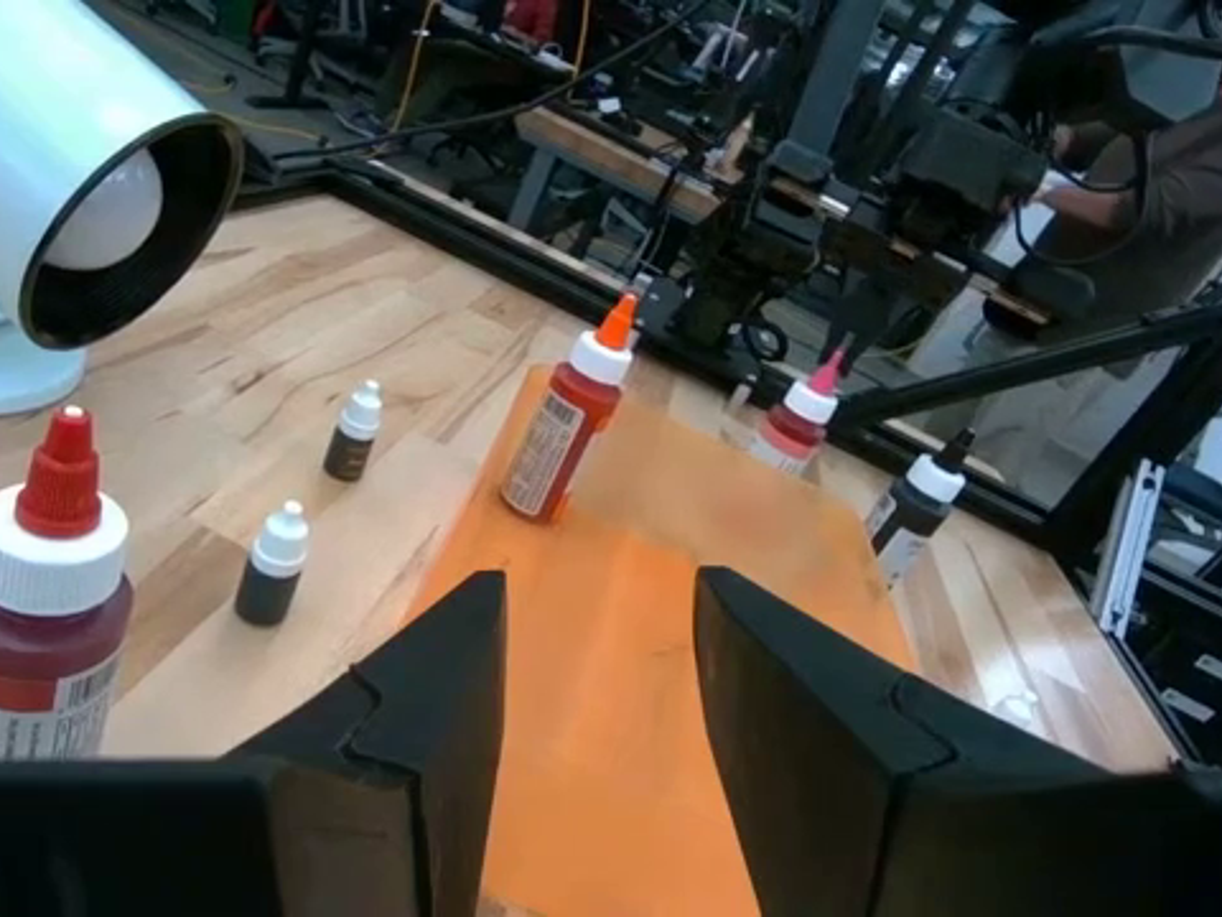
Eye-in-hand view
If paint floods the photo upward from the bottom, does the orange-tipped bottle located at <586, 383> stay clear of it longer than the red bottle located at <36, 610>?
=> yes
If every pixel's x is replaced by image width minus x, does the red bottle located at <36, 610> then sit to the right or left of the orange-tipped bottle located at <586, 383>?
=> right
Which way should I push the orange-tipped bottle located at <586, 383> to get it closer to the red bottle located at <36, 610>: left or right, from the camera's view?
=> left
